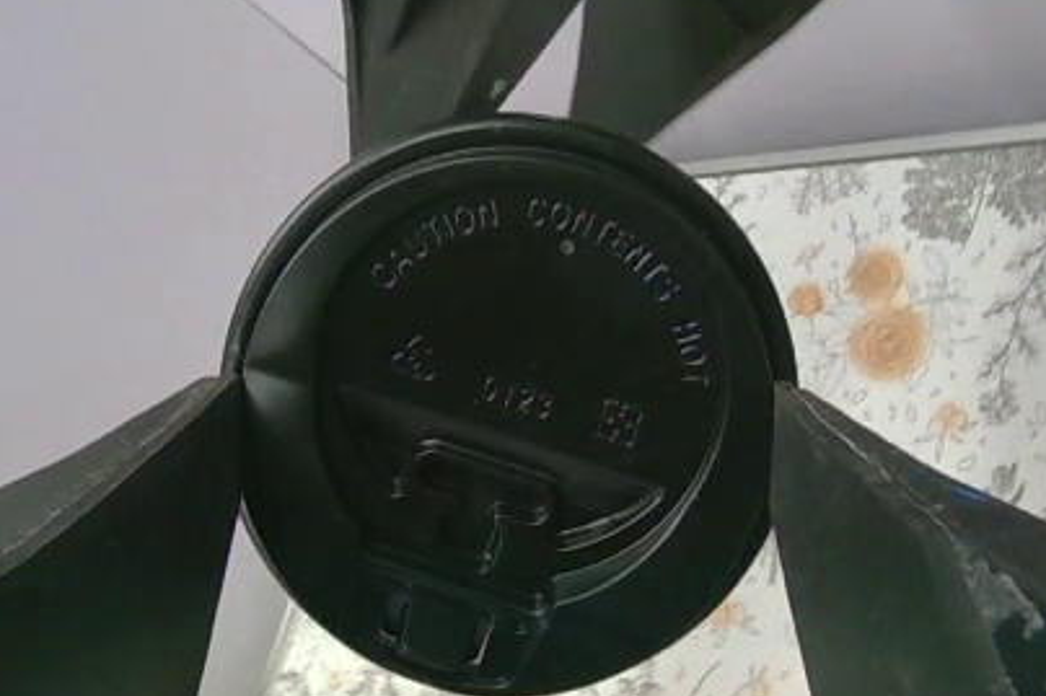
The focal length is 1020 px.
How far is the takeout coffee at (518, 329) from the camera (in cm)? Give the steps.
Real size ≈ 8.4 cm
Edges: (463, 694), (550, 124)
Size in the image = √((550 − 463)² + (694 − 124)²) = 577 px
Distance = focal length × real size / size in the image = 1020 × 8.4 / 577 = 14.8 cm
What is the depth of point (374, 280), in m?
0.15
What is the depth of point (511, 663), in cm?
14.8
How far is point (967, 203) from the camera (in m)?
0.52
